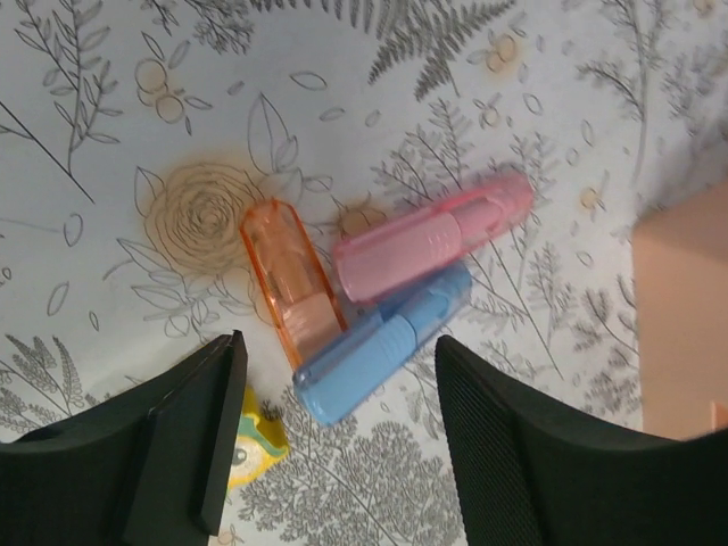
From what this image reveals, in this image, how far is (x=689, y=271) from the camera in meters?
0.216

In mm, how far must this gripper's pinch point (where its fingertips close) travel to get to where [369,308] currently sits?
45

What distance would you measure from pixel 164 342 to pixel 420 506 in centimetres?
16.0

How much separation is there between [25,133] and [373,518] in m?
0.222

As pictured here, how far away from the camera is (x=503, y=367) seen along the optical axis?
239 mm

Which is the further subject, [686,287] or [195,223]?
[686,287]

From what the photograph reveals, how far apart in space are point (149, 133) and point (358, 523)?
203mm

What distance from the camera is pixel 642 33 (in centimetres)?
20.2

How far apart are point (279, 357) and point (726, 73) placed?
0.766 feet

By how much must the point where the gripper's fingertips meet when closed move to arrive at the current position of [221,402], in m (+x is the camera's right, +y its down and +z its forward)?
(-0.026, 0.011, -0.033)

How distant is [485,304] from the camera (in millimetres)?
222

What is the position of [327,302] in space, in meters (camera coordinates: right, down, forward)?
(-0.014, 0.011, 0.179)

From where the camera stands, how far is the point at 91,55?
0.458ft

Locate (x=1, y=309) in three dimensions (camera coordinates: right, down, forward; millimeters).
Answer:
(-119, 12, 154)

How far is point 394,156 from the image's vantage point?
18.3 centimetres

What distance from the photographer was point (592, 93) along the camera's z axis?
0.667ft

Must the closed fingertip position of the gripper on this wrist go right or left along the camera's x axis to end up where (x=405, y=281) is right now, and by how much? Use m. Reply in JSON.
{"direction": "right", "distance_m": 0.024}

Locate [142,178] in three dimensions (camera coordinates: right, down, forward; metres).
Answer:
(-0.072, -0.031, 0.155)

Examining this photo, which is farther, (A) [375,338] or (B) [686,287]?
(B) [686,287]

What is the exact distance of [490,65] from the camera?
0.184 metres

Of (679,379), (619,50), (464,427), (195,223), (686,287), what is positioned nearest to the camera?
(464,427)

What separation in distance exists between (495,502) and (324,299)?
0.102m

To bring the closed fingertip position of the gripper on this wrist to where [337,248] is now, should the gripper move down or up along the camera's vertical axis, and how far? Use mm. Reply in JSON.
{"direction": "up", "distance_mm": 29}

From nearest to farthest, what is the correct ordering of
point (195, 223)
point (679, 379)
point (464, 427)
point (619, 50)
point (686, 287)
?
point (464, 427) < point (195, 223) < point (619, 50) < point (686, 287) < point (679, 379)

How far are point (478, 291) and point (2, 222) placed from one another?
0.179m

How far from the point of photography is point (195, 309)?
17.6 cm
